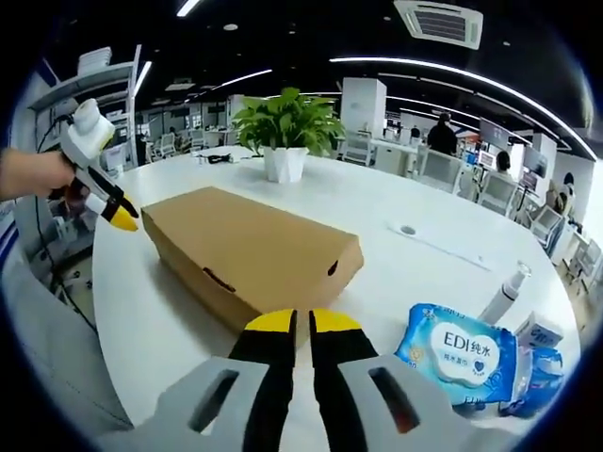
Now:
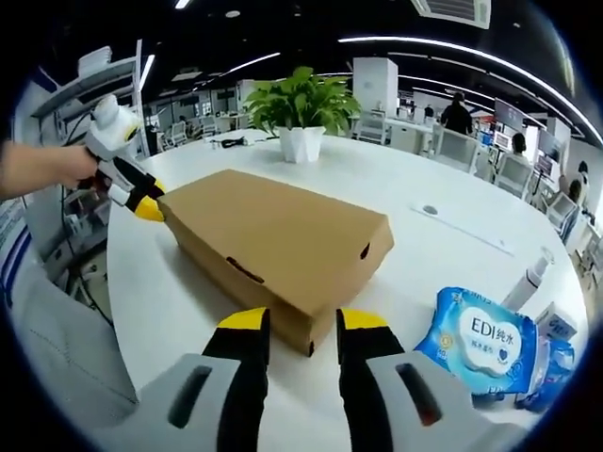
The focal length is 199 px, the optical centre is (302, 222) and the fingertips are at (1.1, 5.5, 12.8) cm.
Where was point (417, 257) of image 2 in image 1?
[391, 275]
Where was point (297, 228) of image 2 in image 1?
[269, 246]
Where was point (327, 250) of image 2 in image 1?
[295, 266]
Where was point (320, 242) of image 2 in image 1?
[290, 259]
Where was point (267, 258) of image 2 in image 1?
[241, 271]
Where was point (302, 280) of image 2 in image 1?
[270, 292]
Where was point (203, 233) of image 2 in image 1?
[182, 244]
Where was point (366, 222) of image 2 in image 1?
[337, 242]
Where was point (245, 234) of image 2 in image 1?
[221, 250]
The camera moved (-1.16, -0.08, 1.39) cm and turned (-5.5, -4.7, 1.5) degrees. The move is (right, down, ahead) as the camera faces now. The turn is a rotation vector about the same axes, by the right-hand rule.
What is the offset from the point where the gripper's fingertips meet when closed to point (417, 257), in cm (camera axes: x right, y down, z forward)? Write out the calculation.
Match in image 1: (391, 275)
Lens distortion: too large to triangulate
Estimated depth ≈ 27.9 cm
Right of the camera ≈ 18.5 cm
Down from the camera ≈ 5.6 cm
Offset = (right, down, depth) − fingertips = (18.5, 5.6, 27.9) − (1.1, 5.5, 12.8) = (17.4, 0.1, 15.1) cm
Between the fingers? no
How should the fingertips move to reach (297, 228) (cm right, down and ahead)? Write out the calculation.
Match in image 1: (269, 246)
Lens distortion: small
Without the rotation = (269, 246) rotated by (5.5, 4.7, -1.5) degrees = (286, 227)
Parallax in x = 286 − 297 = -11 px
Pixels from centre = 286 − 302 = -16 px
Depth = (focal length × move right − pixels from centre × move ahead) ÷ parallax = (199 × (-1.16) − (-16) × 1.39) ÷ (-11) = (-230.84 − (-22.24)) ÷ (-11) = -208.6 ÷ (-11) = 19.0 cm
Right of the camera = (x − centre x) × depth ÷ focal length = (297 − 302) × 19.0 ÷ 199 = -0.5 cm
Down from the camera = (y − centre y) × depth ÷ focal length = (228 − 222) × 19.0 ÷ 199 = 0.6 cm
Offset = (right, down, depth) − fingertips = (-0.5, 0.6, 19.0) − (1.1, 5.5, 12.8) = (-1.6, -4.9, 6.2) cm
Between the fingers? no
